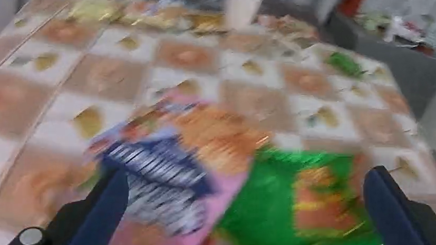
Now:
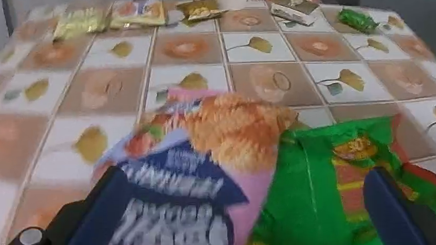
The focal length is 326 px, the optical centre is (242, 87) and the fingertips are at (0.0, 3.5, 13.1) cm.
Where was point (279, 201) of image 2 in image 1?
[243, 204]
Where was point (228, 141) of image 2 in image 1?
[211, 144]
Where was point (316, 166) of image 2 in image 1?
[279, 183]
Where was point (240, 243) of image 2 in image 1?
[208, 227]
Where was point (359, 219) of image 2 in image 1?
[305, 235]
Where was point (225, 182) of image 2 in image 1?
[205, 175]
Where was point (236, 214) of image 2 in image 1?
[209, 203]
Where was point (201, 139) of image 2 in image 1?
[188, 138]
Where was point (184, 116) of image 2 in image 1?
[177, 116]
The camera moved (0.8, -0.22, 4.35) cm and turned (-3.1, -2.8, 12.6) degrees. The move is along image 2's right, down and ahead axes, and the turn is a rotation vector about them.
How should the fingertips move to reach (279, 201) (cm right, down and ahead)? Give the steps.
In image 1: (243, 204)
Lens distortion: small
Corrected for the turn = (243, 204) rotated by (3.1, 2.8, -12.6) degrees = (282, 180)
Disparity in y = 180 - 201 = -21 px
Pixels from centre = 180 - 87 = 93 px
Depth = (focal length * move down - pixels from centre * move ahead) / disparity = (326 * (-0.22) - 93 * 4.35) / (-21) = (-71.72 - 404.55) / (-21) = -476.27 / (-21) = 22.7 cm
Right of the camera ≈ 2.7 cm
Down from the camera ≈ 8.4 cm
From the fingertips = (right, down, depth) - fingertips = (2.7, 8.4, 22.7) - (0.0, 3.5, 13.1) = (2.7, 4.9, 9.6) cm
Would the fingertips close on that exact spot? no
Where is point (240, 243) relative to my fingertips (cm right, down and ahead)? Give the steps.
In image 1: (208, 227)
Lens distortion: large, but it mostly cancels out here
Corrected for the turn = (208, 227) rotated by (3.1, 2.8, -12.6) degrees = (253, 209)
Disparity in y = 209 - 243 = -34 px
Pixels from centre = 209 - 87 = 122 px
Depth = (focal length * move down - pixels from centre * move ahead) / disparity = (326 * (-0.22) - 122 * 4.35) / (-34) = (-71.72 - 530.7) / (-34) = -602.42 / (-34) = 17.7 cm
Right of the camera ≈ -0.1 cm
Down from the camera ≈ 9.2 cm
From the fingertips = (right, down, depth) - fingertips = (-0.1, 9.2, 17.7) - (0.0, 3.5, 13.1) = (-0.1, 5.7, 4.6) cm
Would the fingertips close on that exact spot? no
